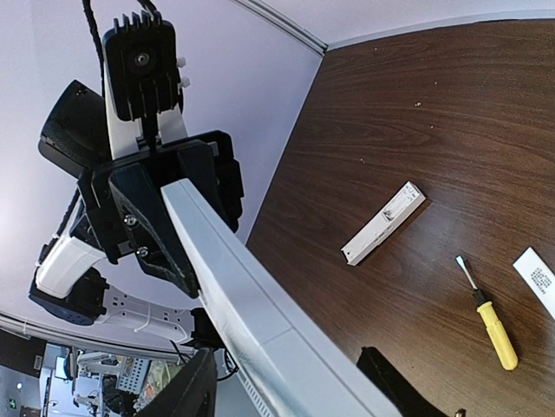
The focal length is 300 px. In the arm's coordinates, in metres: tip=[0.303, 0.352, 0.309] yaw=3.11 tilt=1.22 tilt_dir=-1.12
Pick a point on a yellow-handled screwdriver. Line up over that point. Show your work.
Yellow-handled screwdriver: at (494, 326)
Spot straight below the gripper: (286, 364)
Gap right in the image ~ 0.005 m
Gap up in the image ~ 0.016 m
Image right, in the arm's axes = (cos(yaw), sin(yaw)) = (cos(3.11), sin(3.11)) = (-1.000, 0.032)
Image up, in the arm's axes = (-sin(yaw), cos(yaw)) = (-0.032, -1.000)
Move = gap right * image right + gap up * image up = 0.005 * (-1.000, 0.032) + 0.016 * (-0.032, -1.000) = (-0.006, -0.016) m
Goal = tip + move = (0.303, 0.352) + (-0.006, -0.016) = (0.297, 0.336) m
Length of the move = sqrt((-0.006)**2 + (-0.016)**2) = 0.017 m
Lined up before moving (within 0.02 m)? 0.017 < 0.02, so yes
